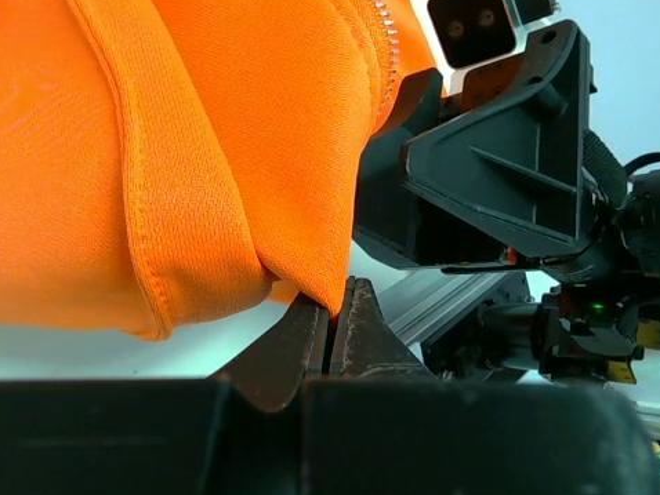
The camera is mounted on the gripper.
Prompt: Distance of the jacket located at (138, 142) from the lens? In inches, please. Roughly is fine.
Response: It's about 5 inches away.

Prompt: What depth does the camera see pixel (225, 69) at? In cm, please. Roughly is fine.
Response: It's about 14 centimeters away.

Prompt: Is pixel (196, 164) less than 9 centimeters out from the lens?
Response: no

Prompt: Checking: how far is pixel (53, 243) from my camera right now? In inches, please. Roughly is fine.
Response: 5 inches.

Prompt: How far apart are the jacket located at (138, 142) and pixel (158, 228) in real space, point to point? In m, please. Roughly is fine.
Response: Looks like 0.02 meters.

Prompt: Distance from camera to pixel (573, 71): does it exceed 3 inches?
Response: yes

